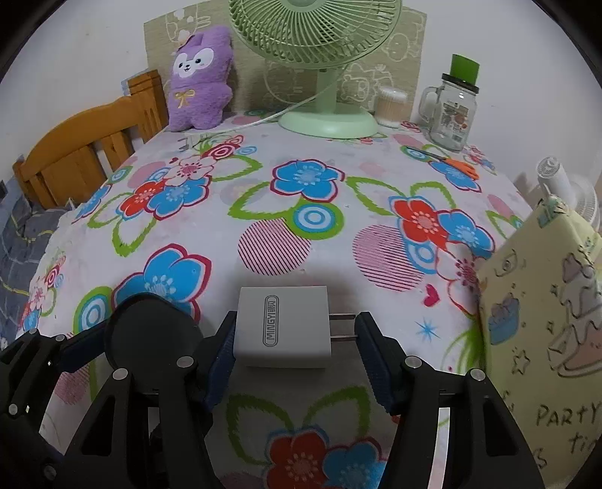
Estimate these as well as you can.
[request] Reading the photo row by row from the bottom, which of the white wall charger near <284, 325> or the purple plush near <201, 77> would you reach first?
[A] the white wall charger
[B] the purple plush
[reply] A
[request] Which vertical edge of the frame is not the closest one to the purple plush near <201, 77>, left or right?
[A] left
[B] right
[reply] B
